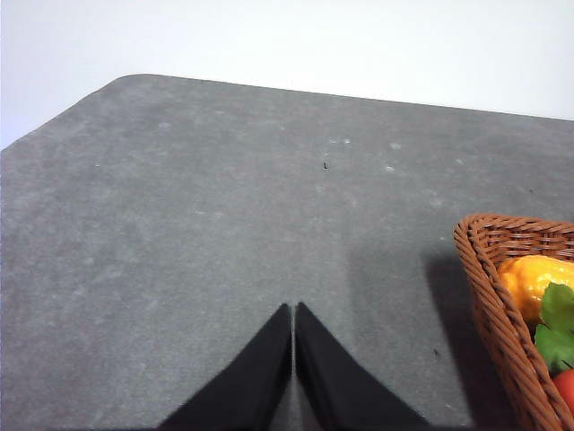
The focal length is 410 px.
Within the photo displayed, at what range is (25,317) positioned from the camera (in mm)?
263

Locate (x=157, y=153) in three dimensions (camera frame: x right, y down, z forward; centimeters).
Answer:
(-16.4, -7.2, 47.5)

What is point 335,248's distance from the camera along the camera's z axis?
35.5cm

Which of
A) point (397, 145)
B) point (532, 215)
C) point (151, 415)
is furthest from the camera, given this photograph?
point (397, 145)

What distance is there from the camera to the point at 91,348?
0.814 ft

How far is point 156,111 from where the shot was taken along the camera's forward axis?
23.01 inches

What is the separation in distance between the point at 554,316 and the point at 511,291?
0.115 ft

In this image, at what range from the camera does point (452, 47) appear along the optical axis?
67.8cm

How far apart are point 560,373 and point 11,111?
0.929 metres

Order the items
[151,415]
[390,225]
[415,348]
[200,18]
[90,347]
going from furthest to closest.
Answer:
[200,18] → [390,225] → [415,348] → [90,347] → [151,415]

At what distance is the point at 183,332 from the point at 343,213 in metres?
0.199

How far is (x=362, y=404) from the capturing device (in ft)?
0.242

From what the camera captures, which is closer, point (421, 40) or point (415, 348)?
point (415, 348)

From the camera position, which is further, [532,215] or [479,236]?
[532,215]

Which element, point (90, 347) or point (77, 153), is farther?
point (77, 153)

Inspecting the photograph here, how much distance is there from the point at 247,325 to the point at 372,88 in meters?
0.563

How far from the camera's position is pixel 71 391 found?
224 mm

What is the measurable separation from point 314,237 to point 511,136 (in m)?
0.436

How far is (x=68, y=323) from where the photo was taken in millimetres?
262

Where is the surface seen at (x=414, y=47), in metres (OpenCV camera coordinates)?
(0.193, -0.279, 0.681)

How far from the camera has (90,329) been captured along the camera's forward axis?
0.260 m

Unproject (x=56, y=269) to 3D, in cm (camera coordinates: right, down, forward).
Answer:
(-17.7, 4.0, 30.1)

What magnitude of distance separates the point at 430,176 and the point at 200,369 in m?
0.356
